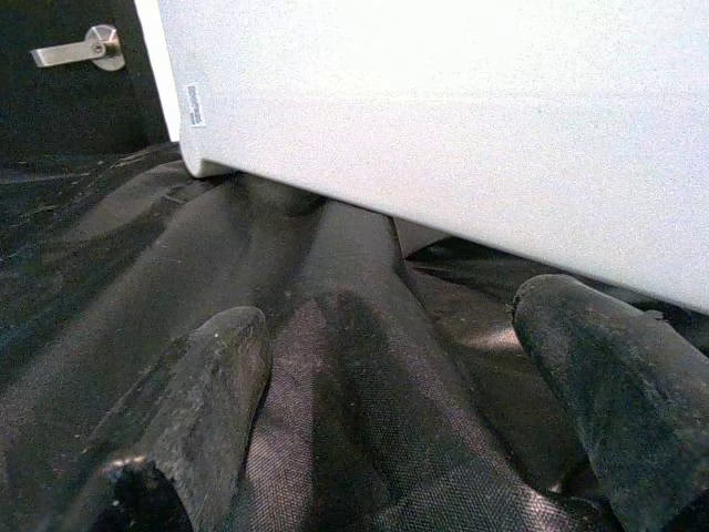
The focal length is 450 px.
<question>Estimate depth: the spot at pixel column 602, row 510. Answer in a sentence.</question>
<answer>From where the picture was taken, the spot at pixel column 602, row 510 is about 2.8 inches away.</answer>
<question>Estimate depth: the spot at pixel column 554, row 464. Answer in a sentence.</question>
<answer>From where the picture was taken, the spot at pixel column 554, row 464 is about 3.3 inches away.</answer>
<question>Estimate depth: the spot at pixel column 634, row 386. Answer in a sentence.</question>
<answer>From where the picture was taken, the spot at pixel column 634, row 386 is about 2.5 inches away.</answer>
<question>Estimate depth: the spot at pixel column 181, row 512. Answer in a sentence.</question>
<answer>From where the picture was taken, the spot at pixel column 181, row 512 is about 2.3 inches away.</answer>
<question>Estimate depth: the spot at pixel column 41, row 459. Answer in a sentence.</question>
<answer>From where the picture was taken, the spot at pixel column 41, row 459 is about 4.0 inches away.</answer>
